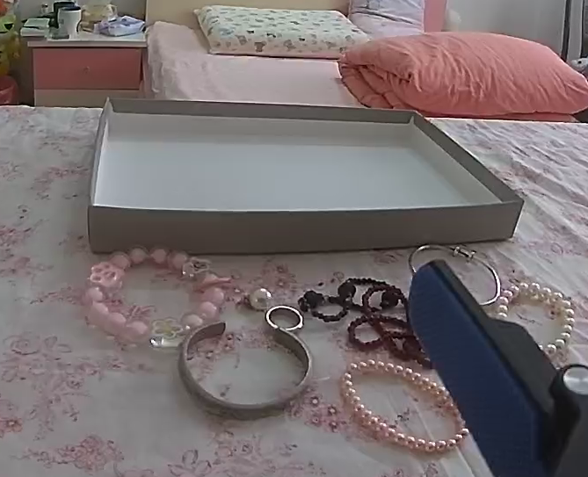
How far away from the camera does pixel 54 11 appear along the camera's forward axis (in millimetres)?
1915

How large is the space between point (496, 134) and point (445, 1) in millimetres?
2170

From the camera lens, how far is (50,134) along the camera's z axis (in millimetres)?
469

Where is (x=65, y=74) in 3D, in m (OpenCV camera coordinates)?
(-0.878, -0.620, 1.878)

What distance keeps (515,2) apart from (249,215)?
10.003 feet

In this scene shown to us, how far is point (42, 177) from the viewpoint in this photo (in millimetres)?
398

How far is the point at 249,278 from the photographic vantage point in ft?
1.116

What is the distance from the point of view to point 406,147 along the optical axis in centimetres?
56.1

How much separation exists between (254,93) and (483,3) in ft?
6.042

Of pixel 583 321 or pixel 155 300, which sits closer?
pixel 155 300

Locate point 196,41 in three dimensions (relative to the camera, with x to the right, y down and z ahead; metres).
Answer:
(-0.371, -0.762, 1.974)

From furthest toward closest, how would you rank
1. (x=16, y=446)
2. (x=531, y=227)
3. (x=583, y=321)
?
(x=531, y=227) > (x=583, y=321) > (x=16, y=446)

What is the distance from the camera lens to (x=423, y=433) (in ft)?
0.829

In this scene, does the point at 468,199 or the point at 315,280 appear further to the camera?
the point at 468,199

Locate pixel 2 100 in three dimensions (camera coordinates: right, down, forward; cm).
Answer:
(-108.9, -49.1, 176.4)

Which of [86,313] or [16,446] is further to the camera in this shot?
[86,313]

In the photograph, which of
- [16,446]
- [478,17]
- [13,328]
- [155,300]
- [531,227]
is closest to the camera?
[16,446]

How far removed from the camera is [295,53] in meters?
1.945

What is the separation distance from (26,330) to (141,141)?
26.1 centimetres

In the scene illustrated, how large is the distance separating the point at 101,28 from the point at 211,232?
6.308 feet

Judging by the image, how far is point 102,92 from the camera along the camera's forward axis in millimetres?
1966

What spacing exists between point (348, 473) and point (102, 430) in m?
0.110

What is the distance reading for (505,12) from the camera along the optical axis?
2766 millimetres
